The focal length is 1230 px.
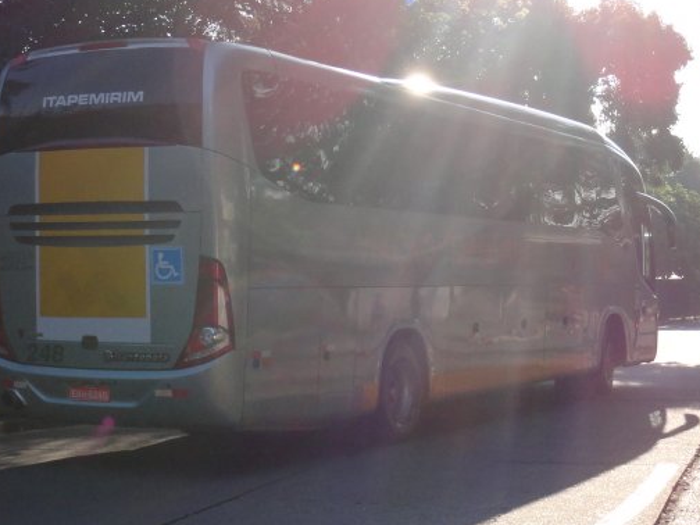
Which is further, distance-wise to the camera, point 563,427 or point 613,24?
point 613,24

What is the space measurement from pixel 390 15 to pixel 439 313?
6.53 meters

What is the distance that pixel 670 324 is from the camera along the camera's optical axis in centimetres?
5813

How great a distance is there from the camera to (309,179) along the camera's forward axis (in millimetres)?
10299

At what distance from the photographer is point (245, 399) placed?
9411 millimetres

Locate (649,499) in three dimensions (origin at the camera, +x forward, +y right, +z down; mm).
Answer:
(8722, 2103, 1664)

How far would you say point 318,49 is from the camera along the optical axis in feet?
55.2

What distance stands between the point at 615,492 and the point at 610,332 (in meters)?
8.10

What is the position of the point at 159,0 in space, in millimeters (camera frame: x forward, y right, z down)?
(13815, -2157, -2958)

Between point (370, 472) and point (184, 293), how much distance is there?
2128 mm

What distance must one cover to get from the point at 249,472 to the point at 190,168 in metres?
2.55

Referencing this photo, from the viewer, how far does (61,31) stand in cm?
1314

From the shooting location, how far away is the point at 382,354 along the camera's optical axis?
11.3 meters

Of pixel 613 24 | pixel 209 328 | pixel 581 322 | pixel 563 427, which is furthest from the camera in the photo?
pixel 613 24

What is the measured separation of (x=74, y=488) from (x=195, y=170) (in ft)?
8.37

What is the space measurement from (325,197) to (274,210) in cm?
79

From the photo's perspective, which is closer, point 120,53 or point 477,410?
point 120,53

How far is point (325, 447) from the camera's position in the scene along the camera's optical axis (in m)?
11.5

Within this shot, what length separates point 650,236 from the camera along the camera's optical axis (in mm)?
18185

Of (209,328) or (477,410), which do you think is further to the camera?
(477,410)

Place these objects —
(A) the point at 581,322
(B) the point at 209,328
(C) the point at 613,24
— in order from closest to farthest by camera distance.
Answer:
(B) the point at 209,328 → (A) the point at 581,322 → (C) the point at 613,24

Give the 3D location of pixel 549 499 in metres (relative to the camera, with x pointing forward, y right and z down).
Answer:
(8.74, 1.41, 1.67)

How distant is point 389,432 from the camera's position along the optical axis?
11.4 m
